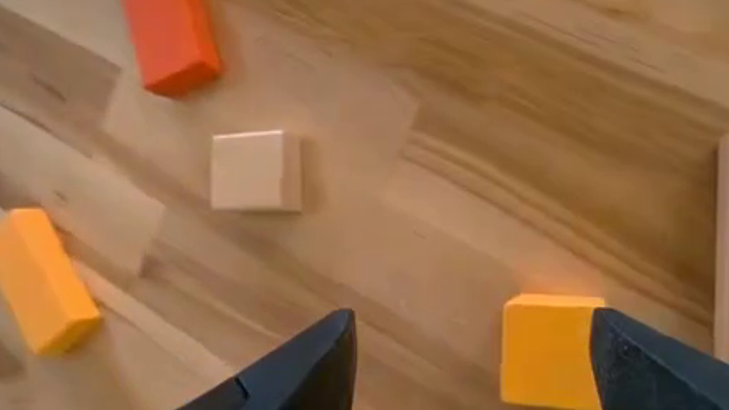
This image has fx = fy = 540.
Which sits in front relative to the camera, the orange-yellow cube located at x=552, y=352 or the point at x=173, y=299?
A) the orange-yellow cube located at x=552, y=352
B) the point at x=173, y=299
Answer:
A)
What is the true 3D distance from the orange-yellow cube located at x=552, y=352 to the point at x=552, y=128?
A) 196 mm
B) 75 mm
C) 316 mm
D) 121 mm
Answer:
B)
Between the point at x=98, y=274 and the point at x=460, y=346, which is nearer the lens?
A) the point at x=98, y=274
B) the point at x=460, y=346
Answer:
B)
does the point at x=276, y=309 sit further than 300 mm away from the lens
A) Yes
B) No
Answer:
B)
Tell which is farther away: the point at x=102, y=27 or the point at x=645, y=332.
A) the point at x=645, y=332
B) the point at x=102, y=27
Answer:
B)
